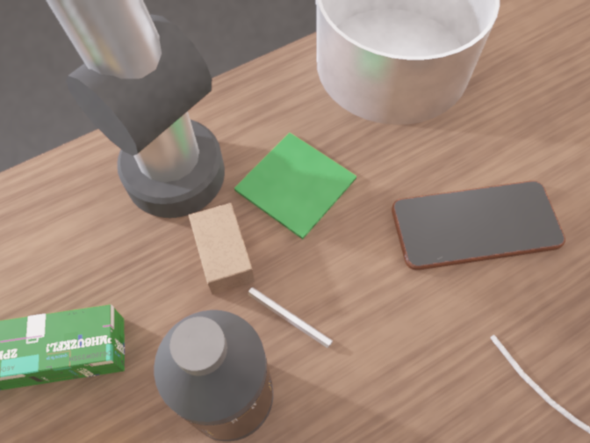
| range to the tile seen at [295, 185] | 53 cm |
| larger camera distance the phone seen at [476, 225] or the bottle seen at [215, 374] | The phone |
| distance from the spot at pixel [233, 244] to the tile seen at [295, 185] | 9 cm |
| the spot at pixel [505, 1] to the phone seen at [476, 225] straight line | 31 cm |
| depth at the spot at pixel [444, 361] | 45 cm |
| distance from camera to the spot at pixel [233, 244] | 47 cm |
